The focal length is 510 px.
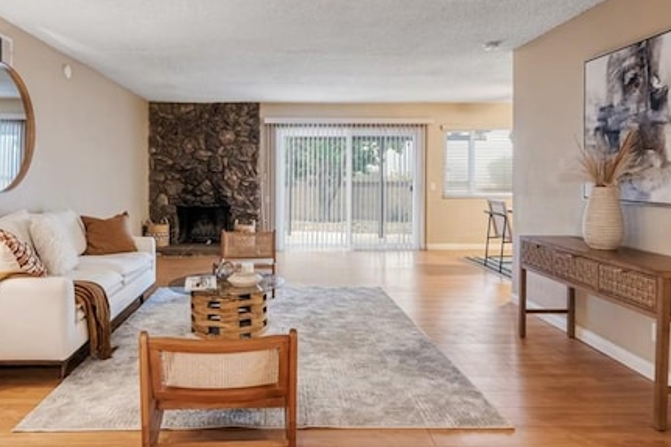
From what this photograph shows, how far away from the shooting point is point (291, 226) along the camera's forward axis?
28.5ft

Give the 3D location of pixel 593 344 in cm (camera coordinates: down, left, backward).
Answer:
(88, -189, -383)

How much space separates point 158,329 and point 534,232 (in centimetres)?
336

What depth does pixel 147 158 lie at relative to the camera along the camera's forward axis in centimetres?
828

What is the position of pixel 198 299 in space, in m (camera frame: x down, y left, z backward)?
(0.46, 0.84, -3.13)

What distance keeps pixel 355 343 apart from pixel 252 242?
2.01 m

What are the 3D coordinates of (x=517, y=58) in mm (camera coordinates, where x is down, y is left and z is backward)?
(-1619, -1780, -4855)

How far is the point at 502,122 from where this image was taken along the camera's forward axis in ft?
28.2

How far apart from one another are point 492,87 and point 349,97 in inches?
83.0

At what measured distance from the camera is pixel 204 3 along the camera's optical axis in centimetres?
344

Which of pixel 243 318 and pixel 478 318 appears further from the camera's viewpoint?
pixel 478 318

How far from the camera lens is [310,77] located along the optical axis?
6119mm

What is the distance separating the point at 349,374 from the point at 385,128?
19.4ft

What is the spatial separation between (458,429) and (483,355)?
3.71 feet

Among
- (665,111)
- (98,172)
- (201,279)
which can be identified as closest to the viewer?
(665,111)

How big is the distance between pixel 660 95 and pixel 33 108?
478 centimetres

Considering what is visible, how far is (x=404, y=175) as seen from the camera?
28.5 feet

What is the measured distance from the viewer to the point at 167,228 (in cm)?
809

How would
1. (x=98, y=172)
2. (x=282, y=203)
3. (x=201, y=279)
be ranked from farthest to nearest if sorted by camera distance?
(x=282, y=203)
(x=98, y=172)
(x=201, y=279)

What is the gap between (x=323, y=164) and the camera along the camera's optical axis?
857 centimetres

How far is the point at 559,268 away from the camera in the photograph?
11.4ft

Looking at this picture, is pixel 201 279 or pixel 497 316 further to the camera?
pixel 497 316

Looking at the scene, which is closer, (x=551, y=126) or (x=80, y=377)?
(x=80, y=377)
